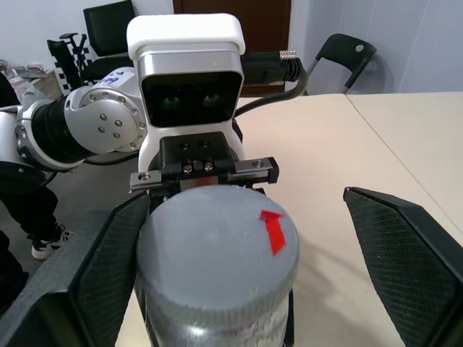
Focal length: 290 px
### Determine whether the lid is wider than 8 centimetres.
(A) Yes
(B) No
B

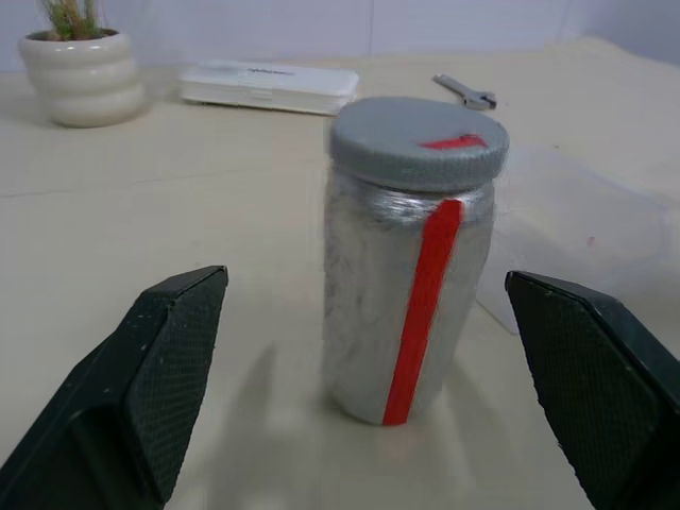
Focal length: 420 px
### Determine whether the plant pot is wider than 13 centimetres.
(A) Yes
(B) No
B

